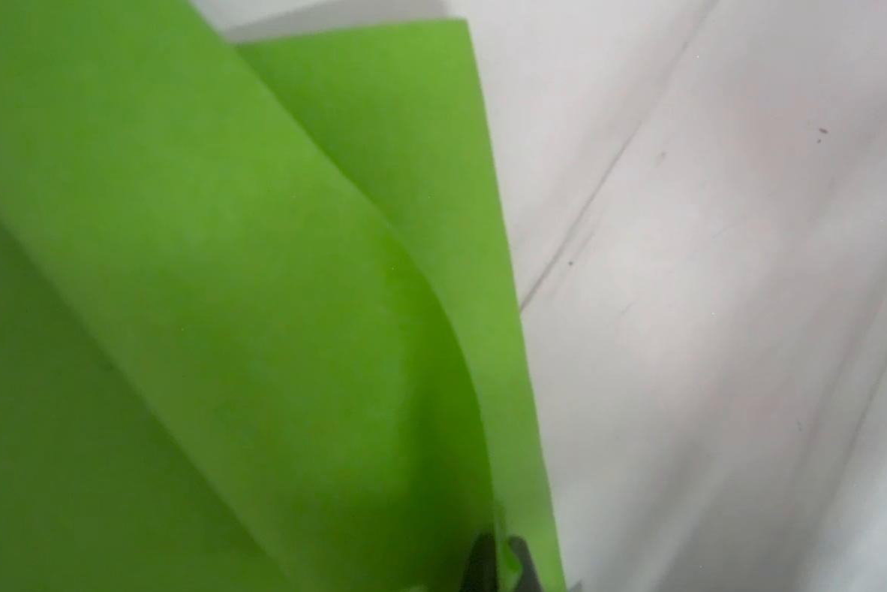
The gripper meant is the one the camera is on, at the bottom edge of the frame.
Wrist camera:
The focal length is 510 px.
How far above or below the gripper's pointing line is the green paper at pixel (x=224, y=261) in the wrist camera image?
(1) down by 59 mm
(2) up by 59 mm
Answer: (2) up by 59 mm
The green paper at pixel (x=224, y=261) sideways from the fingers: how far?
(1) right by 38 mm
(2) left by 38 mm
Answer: (2) left by 38 mm
